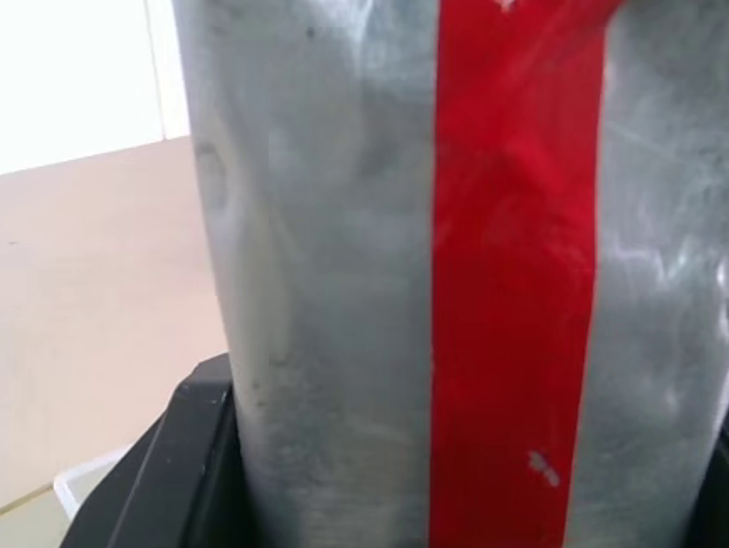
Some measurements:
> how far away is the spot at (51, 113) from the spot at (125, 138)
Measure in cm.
roughly 7.1 cm
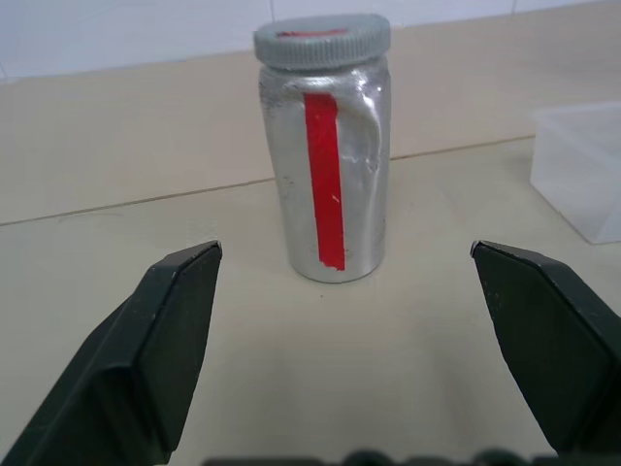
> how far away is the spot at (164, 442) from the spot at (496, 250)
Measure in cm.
roughly 8.2 cm
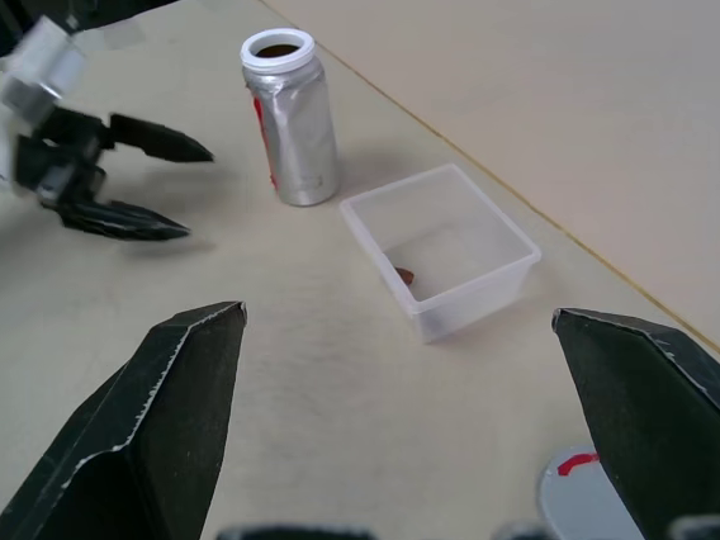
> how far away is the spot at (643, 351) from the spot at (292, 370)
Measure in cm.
roughly 22.6 cm
